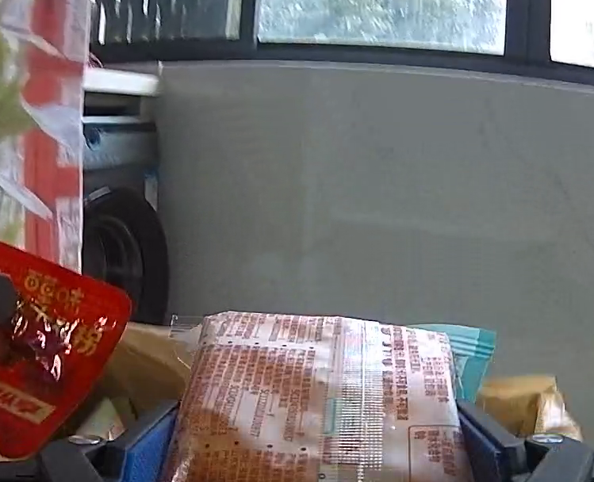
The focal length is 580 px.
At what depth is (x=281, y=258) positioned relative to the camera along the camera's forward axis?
1.452m

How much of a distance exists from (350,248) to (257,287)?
26.1cm

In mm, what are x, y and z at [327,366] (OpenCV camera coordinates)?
(7, 29, 136)

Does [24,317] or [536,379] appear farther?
[536,379]

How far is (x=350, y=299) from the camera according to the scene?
142.2 cm

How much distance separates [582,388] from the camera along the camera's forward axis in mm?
1292

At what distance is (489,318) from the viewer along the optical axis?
133.2cm

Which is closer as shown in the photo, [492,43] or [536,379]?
[536,379]

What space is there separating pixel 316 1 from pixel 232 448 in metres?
1.522

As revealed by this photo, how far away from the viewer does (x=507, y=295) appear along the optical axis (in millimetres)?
1311

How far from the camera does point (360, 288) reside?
1.410 metres

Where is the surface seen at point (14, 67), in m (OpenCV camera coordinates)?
(-0.356, -0.221, 0.665)

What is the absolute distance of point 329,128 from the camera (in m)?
1.370

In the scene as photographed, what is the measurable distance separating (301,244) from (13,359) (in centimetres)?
125.0

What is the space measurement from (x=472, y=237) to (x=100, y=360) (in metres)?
1.208

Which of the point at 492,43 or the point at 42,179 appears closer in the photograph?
the point at 42,179

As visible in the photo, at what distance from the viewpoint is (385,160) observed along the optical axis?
1343 millimetres

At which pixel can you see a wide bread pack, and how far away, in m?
[318, 440], 0.119 m
